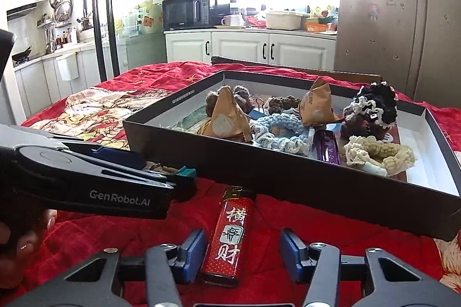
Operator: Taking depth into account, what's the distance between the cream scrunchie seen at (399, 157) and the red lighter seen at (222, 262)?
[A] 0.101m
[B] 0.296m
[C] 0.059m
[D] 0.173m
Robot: D
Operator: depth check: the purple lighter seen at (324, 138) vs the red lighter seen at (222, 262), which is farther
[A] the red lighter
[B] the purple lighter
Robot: B
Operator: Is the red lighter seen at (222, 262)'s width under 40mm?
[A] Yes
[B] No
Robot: A
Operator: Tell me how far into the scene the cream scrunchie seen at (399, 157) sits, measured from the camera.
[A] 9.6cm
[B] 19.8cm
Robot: B
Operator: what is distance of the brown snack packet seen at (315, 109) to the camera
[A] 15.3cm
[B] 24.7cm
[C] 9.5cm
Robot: B
